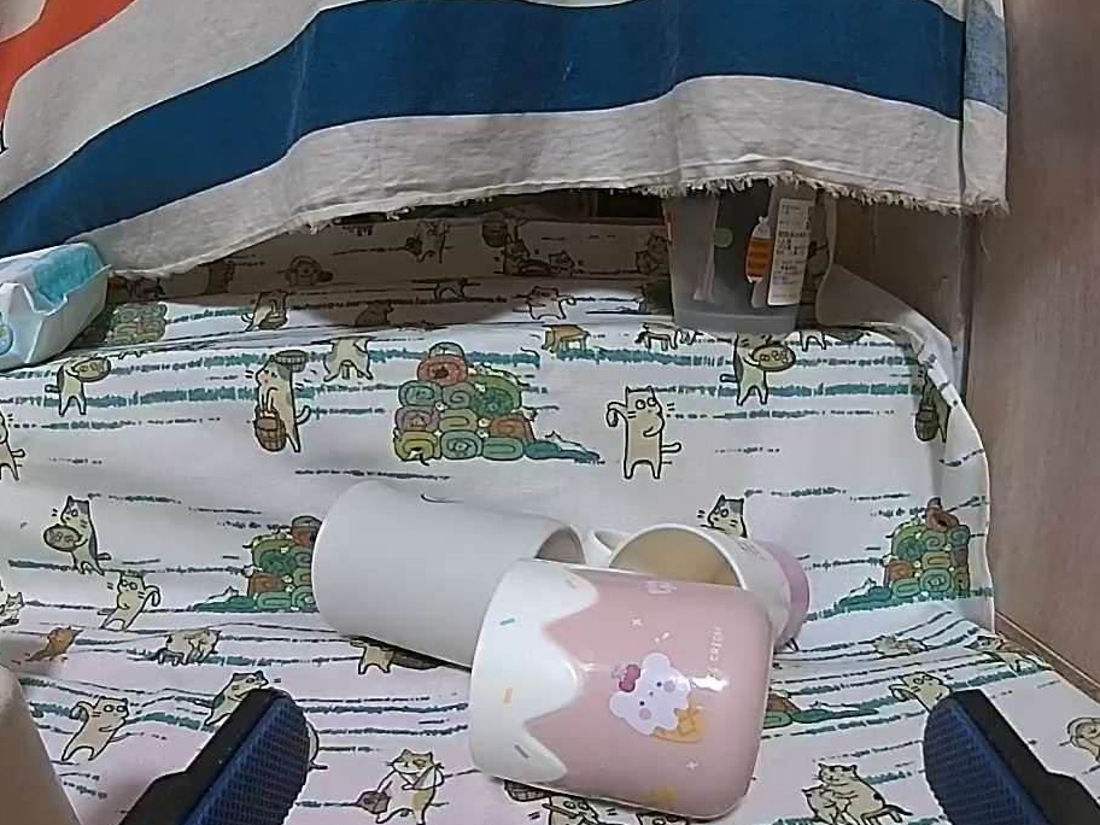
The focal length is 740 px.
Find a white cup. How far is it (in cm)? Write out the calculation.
Pixel: (408, 572)
Edge pixels: (424, 655), (459, 502)
Apparent span = √((459 − 424)² + (655 − 502)²) = 157 px
Physical span ≈ 7.3 cm
Depth = focal length × physical span ÷ apparent span = 740 × 7.3 ÷ 157 = 34.4 cm
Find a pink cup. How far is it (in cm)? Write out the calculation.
Pixel: (615, 686)
Edge pixels: (473, 667), (765, 710)
Apparent span = √((765 − 473)² + (710 − 667)²) = 295 px
Physical span ≈ 9.3 cm
Depth = focal length × physical span ÷ apparent span = 740 × 9.3 ÷ 295 = 23.3 cm
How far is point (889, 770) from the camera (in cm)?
27.3
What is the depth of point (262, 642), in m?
0.351
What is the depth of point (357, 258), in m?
0.500
